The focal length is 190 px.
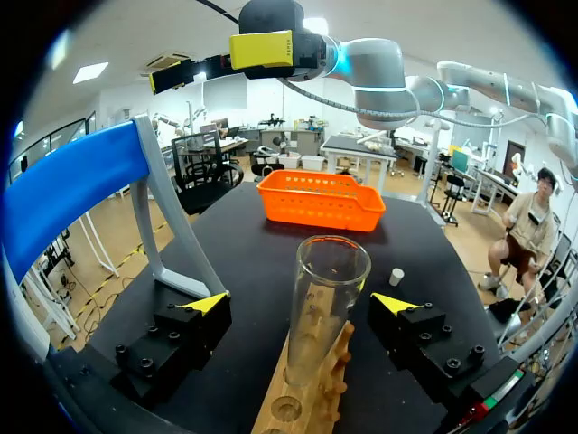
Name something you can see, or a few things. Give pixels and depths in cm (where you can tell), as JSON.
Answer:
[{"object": "small white stopper", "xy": [396, 276], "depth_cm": 28.0}, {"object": "wooden rack", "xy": [307, 398]}, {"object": "orange basket", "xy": [321, 200], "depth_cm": 39.8}, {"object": "clear glass test tube", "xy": [330, 299]}]

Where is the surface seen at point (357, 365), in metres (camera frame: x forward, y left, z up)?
(0.183, -0.074, -0.174)

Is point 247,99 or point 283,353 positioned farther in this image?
point 247,99

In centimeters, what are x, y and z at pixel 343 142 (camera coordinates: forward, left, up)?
(194.5, -51.2, 92.3)

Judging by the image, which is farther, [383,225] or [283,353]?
[383,225]

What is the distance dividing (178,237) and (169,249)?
0.223 metres

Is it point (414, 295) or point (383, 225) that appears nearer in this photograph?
point (414, 295)

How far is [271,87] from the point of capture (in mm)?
4208

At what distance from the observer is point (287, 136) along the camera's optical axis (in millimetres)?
3829

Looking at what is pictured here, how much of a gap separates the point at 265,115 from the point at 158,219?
4.104m

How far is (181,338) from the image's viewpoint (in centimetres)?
5.8

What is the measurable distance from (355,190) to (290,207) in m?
0.205

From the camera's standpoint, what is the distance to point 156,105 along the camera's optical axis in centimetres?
311.3

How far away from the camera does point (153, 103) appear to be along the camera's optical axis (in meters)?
3.008

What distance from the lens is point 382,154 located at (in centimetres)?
153.8

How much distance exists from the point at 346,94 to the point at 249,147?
300.5 centimetres

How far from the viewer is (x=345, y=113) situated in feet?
14.068

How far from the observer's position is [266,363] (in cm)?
18.7
